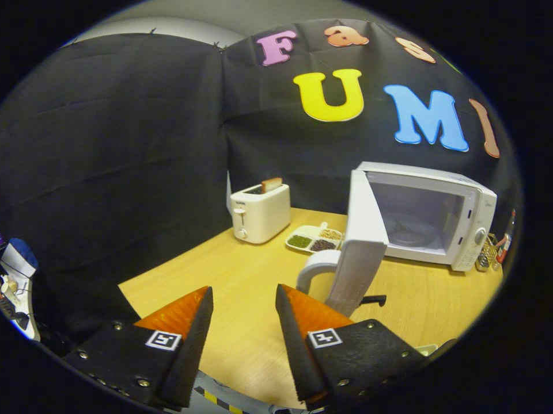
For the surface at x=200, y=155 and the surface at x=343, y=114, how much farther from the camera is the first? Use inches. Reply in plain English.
The surface at x=200, y=155 is 5.9 inches farther back.
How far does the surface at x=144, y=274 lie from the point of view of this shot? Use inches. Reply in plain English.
About 16.1 inches.
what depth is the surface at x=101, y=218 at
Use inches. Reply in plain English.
About 18.4 inches.
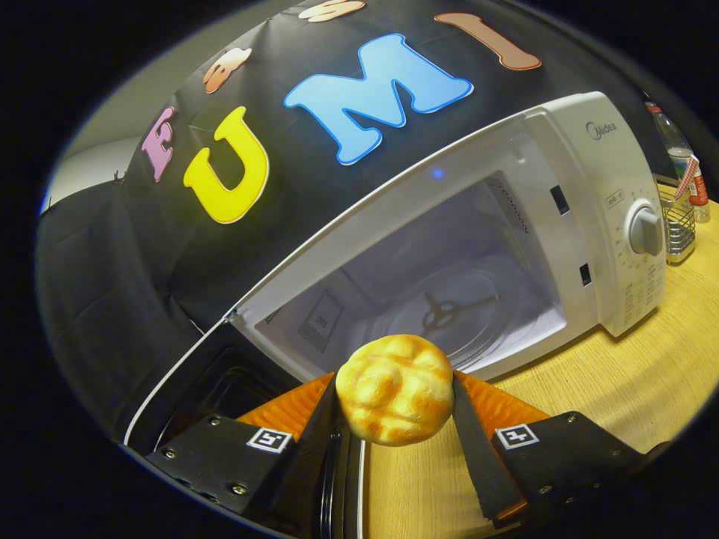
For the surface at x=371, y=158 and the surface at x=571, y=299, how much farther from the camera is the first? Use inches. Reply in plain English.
The surface at x=371, y=158 is 12.3 inches farther back.
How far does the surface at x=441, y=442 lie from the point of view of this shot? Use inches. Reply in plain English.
About 6.7 inches.
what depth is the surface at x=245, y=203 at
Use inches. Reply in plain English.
About 22.0 inches.
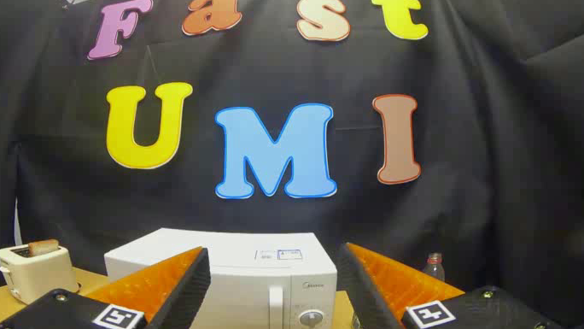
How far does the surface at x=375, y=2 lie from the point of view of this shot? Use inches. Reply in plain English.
About 32.2 inches.
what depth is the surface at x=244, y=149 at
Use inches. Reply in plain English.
About 30.9 inches.
